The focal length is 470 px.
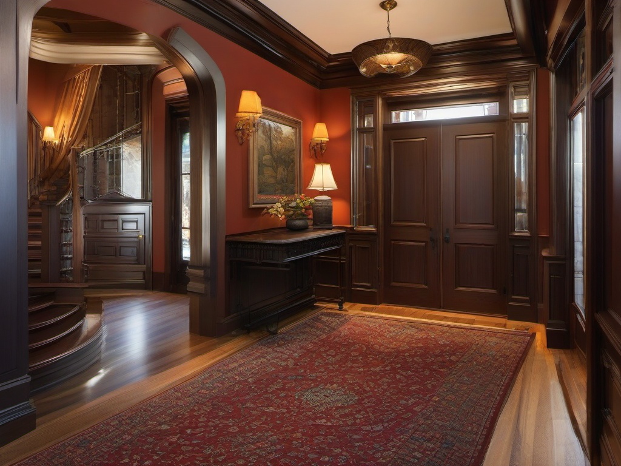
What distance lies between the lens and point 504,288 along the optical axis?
5574 millimetres

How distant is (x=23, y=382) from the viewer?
270cm

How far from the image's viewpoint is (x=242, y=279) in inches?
191

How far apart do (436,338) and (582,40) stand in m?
2.84

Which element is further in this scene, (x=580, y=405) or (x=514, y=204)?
(x=514, y=204)

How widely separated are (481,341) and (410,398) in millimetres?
1613

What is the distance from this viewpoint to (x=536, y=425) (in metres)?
2.84

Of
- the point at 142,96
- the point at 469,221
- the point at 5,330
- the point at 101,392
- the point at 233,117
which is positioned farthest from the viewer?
the point at 142,96

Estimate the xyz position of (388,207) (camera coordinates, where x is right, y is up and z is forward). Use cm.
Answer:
(103, 33, 618)

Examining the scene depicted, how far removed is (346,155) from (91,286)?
428 centimetres

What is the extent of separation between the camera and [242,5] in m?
4.38

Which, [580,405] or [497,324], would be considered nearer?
[580,405]

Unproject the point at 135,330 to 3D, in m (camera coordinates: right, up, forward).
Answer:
(-1.80, -1.01, 4.83)

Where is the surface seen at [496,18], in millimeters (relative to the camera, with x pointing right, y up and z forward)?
(1895, 2178, 4773)

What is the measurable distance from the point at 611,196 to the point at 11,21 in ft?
10.9

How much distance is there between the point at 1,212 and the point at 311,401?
219 centimetres

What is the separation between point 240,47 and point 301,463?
3964mm

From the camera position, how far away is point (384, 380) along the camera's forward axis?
11.5ft

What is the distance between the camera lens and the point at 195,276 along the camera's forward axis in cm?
453

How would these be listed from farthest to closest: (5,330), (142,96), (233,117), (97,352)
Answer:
(142,96)
(233,117)
(97,352)
(5,330)

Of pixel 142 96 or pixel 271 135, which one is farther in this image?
pixel 142 96

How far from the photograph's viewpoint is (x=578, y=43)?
3855 mm

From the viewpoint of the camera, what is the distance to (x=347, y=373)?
3.66 m
